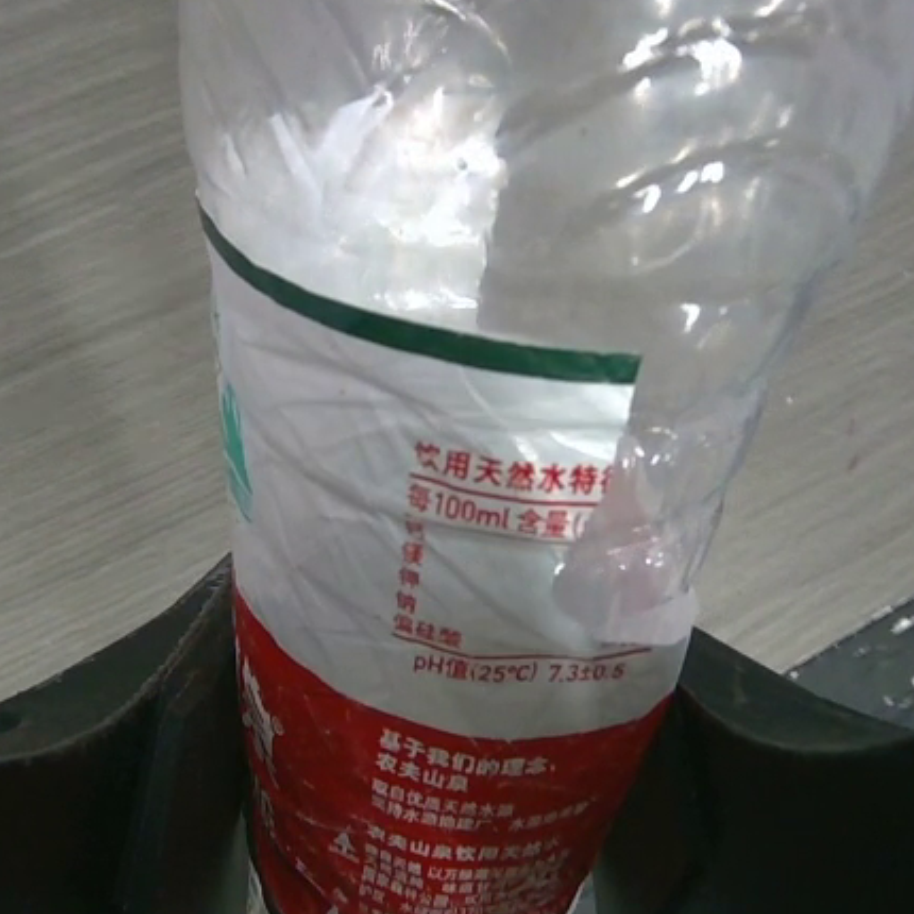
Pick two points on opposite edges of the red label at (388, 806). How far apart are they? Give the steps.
True size ≈ 3.9 cm
Edge pixels: (254, 773), (594, 858)
Size in the image = sqrt((594 - 254)^2 + (858 - 773)^2) = 350 px
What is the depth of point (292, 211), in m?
0.064
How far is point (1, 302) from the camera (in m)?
0.254
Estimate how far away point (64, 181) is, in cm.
25.5
